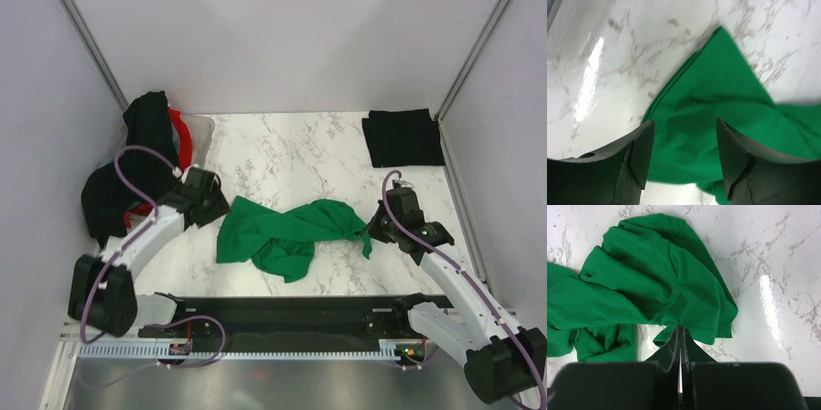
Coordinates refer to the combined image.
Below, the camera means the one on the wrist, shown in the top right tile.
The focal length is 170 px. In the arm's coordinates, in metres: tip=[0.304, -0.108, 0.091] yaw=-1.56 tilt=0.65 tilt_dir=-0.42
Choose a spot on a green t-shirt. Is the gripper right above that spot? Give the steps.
Green t-shirt: at (718, 94)
Where the gripper would land: (667, 100)
Gap right in the image: about 0.071 m
Gap up in the image: about 0.005 m
Image right, in the arm's axes = (cos(yaw), sin(yaw)) = (cos(-1.56), sin(-1.56)) = (0.011, -1.000)
Image up, in the arm's axes = (-sin(yaw), cos(yaw)) = (1.000, 0.011)
Move = gap right * image right + gap up * image up = 0.071 * (0.011, -1.000) + 0.005 * (1.000, 0.011) = (0.006, -0.071) m
Target = tip + move = (0.304, -0.108) + (0.006, -0.071) = (0.310, -0.179) m
Length of the move = sqrt(0.006^2 + (-0.071)^2) = 0.071 m
Lined up (within 0.02 m)? 0.071 >= 0.02, so no
